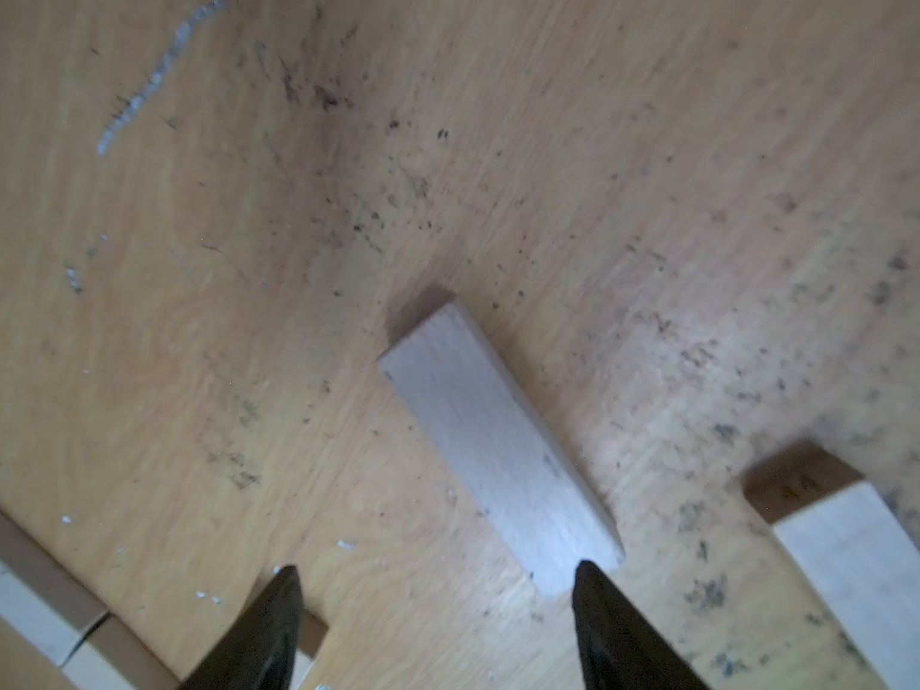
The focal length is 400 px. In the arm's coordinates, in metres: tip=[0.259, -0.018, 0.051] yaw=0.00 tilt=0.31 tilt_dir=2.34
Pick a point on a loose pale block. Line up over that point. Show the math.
Loose pale block: at (493, 448)
Spot straight below the gripper: (458, 484)
Offset right in the picture ≈ 0.012 m
Offset up in the picture ≈ 0.020 m
Picture right, in the arm's axes = (cos(yaw), sin(yaw)) = (cos(0.00), sin(0.00)) = (1.000, 0.000)
Picture up, in the arm's axes = (-sin(yaw), cos(yaw)) = (0.000, 1.000)
Move = offset right × picture right + offset up × picture up = 0.012 × (1.000, 0.000) + 0.020 × (0.000, 1.000) = (0.012, 0.020) m
Goal = tip + move = (0.259, -0.018) + (0.012, 0.020) = (0.271, 0.002) m
Distance to move = √(0.012² + 0.020²) = 0.023 m
Lined up before moving (within 0.02 m)? 0.023 ≥ 0.02, so no
